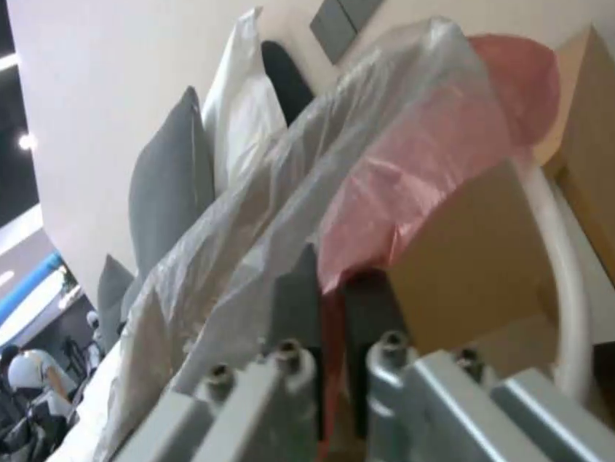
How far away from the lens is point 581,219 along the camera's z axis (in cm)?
34.1

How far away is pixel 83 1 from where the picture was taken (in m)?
1.38

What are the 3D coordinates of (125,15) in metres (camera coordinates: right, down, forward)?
(-0.654, -0.579, 1.248)

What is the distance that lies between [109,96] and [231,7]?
937 millimetres

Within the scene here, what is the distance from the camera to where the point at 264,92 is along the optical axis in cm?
83.7

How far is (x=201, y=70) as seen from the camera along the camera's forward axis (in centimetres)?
112.3

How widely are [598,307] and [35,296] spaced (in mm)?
6095

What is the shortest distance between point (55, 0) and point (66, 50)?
0.17 meters

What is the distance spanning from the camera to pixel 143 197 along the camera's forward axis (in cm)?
78.7

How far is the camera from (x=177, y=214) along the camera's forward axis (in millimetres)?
738

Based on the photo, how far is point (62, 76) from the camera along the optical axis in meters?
1.76

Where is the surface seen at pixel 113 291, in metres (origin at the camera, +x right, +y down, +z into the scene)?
(-0.774, 0.179, 1.383)

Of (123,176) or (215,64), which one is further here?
(123,176)

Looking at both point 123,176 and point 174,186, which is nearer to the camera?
point 174,186

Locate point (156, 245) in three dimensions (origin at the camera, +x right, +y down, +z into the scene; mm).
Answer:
(-326, 23, 753)

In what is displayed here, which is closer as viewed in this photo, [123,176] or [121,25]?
[121,25]

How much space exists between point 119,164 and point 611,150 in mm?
1933

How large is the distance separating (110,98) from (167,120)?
100.2 centimetres

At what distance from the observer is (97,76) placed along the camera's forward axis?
1557 millimetres

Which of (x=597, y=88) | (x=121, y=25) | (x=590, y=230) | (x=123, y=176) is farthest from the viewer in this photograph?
(x=123, y=176)

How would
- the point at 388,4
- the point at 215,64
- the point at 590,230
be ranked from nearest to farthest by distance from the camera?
1. the point at 590,230
2. the point at 388,4
3. the point at 215,64

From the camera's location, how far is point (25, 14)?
172.2 cm

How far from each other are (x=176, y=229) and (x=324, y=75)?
436 millimetres
